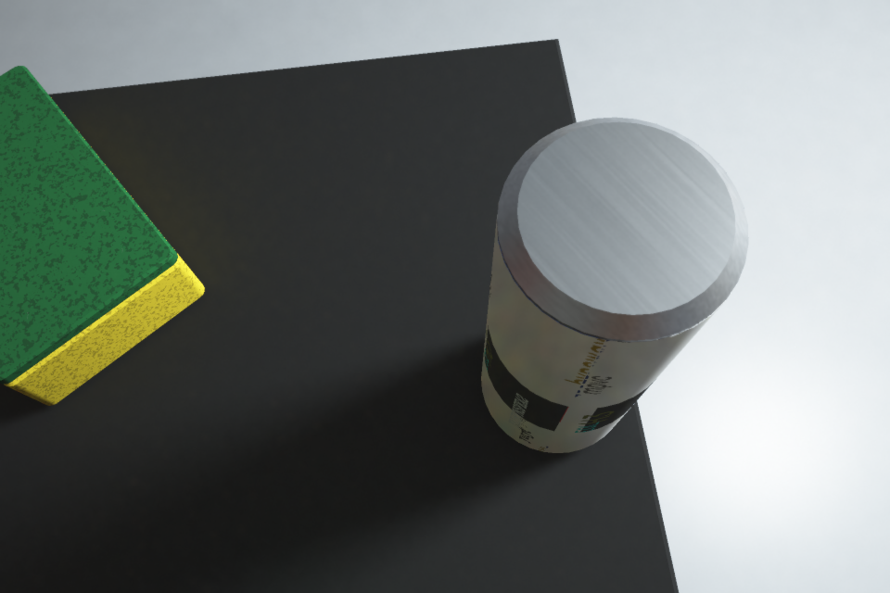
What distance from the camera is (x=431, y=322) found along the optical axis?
0.293 meters

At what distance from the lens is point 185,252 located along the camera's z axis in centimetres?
30.6

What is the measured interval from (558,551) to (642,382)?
9.7 centimetres

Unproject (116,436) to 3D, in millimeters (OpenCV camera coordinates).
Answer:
(-120, 51, 279)

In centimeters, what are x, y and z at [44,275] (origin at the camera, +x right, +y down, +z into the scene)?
(-13.7, -0.7, 26.2)

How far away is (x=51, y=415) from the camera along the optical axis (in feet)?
0.926

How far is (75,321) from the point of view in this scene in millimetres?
256

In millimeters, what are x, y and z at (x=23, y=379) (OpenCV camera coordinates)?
(-142, 28, 257)

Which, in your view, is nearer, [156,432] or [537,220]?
[537,220]

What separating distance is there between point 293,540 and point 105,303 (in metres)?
0.103

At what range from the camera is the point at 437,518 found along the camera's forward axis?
26.6cm

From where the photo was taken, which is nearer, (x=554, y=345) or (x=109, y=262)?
(x=554, y=345)

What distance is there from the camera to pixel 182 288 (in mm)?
283

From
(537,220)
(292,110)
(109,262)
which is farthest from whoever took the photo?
(292,110)

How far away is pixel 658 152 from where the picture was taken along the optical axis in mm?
164

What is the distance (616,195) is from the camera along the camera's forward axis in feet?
0.526

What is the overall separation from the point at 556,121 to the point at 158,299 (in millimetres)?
176

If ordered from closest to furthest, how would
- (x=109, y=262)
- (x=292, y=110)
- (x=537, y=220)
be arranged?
(x=537, y=220) < (x=109, y=262) < (x=292, y=110)

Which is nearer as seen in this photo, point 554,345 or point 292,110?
point 554,345

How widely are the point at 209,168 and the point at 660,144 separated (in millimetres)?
214

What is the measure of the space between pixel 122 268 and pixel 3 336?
0.044 metres

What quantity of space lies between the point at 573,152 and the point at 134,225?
172mm

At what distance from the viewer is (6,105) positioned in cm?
28.9
